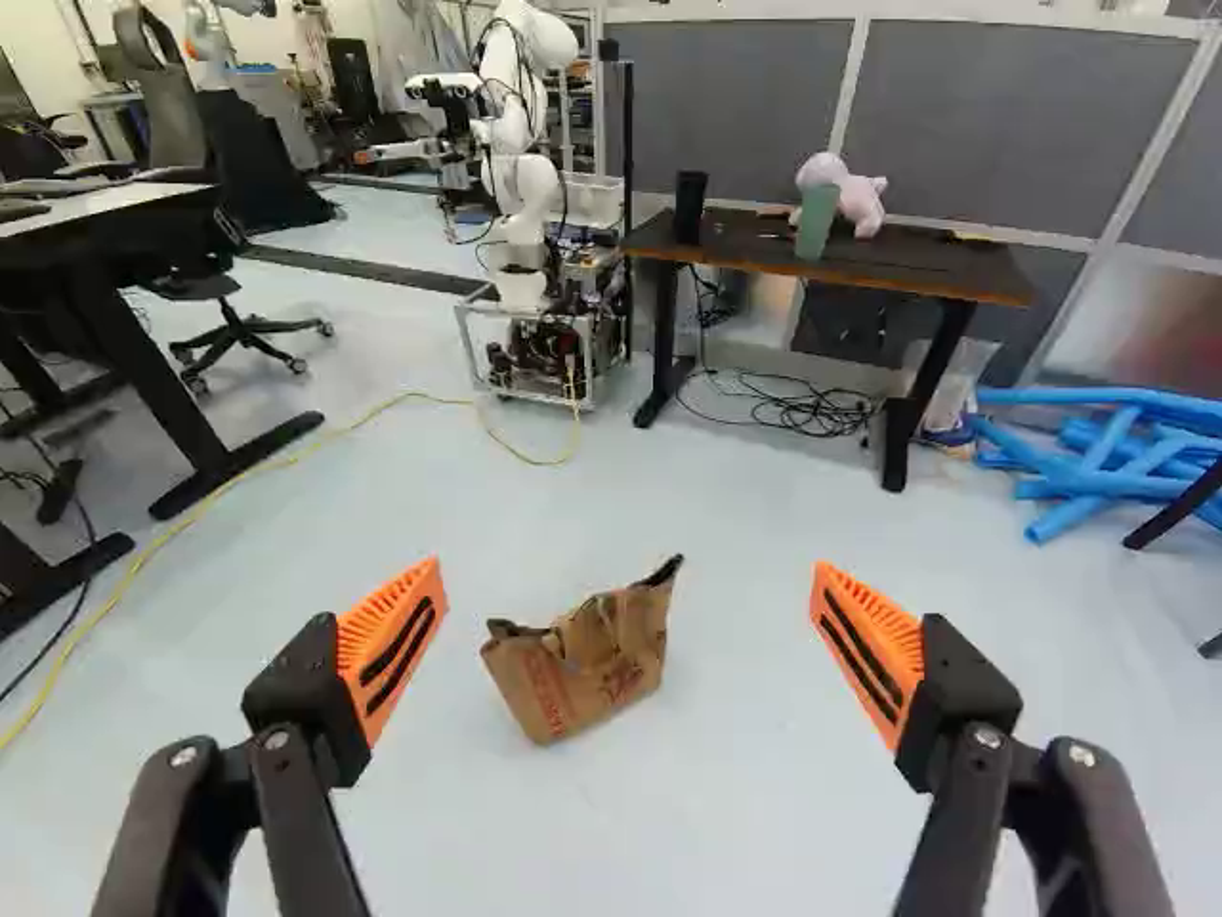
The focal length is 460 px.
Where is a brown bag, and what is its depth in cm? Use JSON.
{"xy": [569, 673], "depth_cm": 81.0}
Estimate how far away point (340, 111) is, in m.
5.631
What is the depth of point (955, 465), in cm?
152.7
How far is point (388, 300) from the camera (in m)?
2.614
